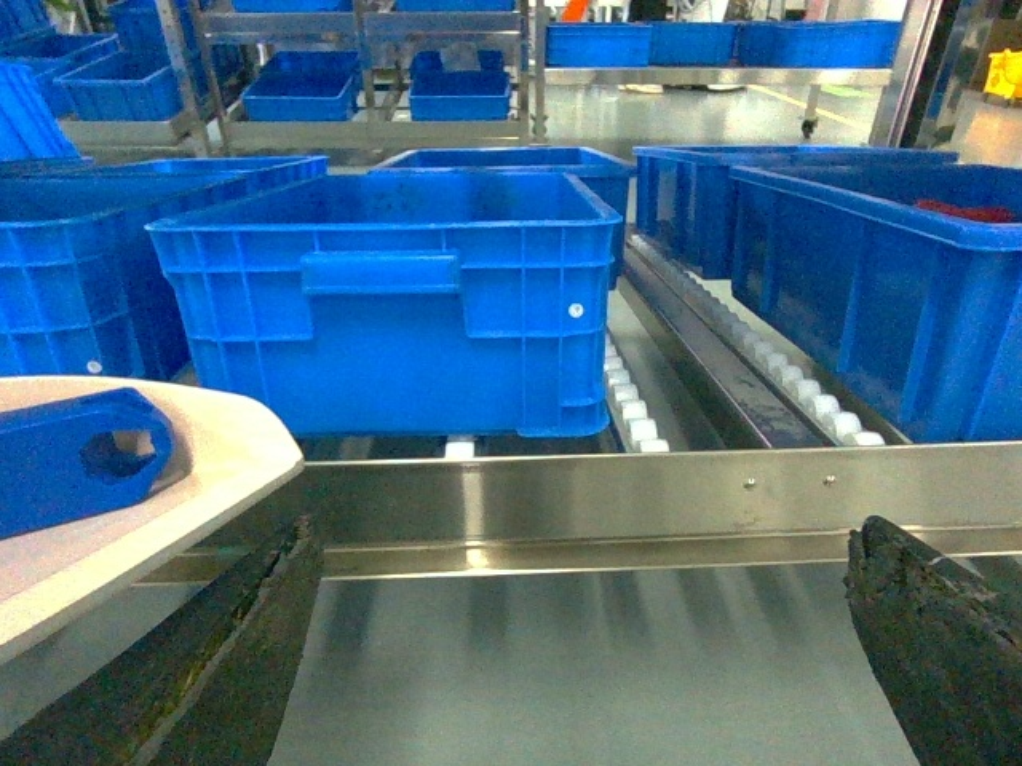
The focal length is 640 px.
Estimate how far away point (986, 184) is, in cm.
81.3
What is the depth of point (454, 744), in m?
0.638
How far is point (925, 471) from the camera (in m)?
0.446
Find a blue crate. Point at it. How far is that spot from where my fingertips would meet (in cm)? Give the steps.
Where the fingertips would meet: pixel (576, 541), depth: about 10.1 cm
Blue crate: pixel (395, 302), depth: about 43.9 cm
Forward = object depth - fingertip depth = 43.9 - 10.1 = 33.8 cm
Right of the fingertips: about -9.4 cm
Down from the fingertips: about -8.8 cm
Total distance = sqrt(forward^2 + right^2 + down^2) = sqrt(33.8^2 + (-9.4)^2 + (-8.8)^2) = 36.2 cm
